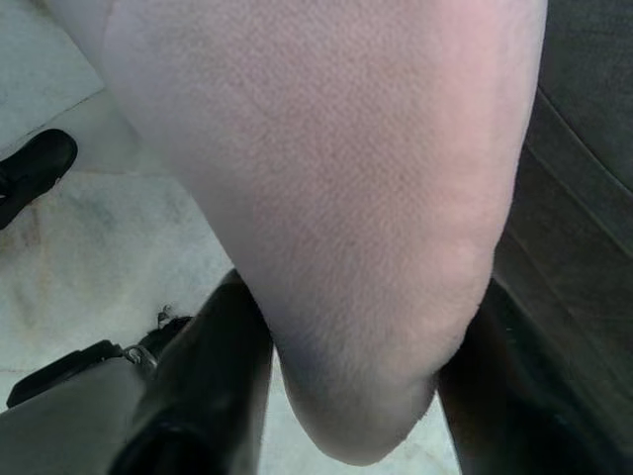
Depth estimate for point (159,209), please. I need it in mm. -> 629 millimetres
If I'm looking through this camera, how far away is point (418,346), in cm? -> 6.2 centimetres
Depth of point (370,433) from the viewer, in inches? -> 3.0 inches
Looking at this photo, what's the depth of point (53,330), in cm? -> 60.3 centimetres
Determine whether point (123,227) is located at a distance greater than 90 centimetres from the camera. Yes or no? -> no
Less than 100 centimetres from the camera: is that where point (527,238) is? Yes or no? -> yes
